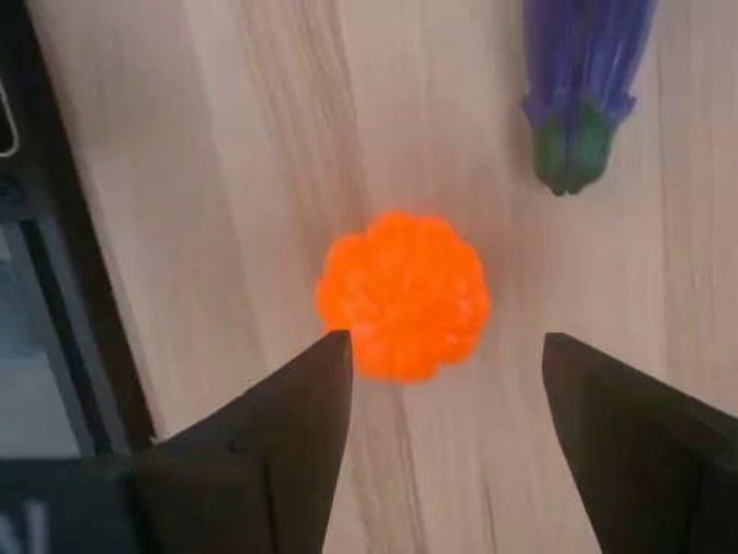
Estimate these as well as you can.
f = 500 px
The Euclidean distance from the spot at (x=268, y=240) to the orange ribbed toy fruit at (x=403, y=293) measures 5.9 centimetres.
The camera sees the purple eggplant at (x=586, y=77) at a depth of 12.3 centimetres.
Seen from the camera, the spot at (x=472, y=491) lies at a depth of 18.7 centimetres.
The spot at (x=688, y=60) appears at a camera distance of 14.3 centimetres.
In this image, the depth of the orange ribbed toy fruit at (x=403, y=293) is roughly 13.4 centimetres.
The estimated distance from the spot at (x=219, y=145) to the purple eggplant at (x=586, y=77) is 11.3 centimetres.
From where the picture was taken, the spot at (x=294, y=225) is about 16.9 centimetres away.
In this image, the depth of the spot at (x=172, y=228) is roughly 17.4 centimetres.
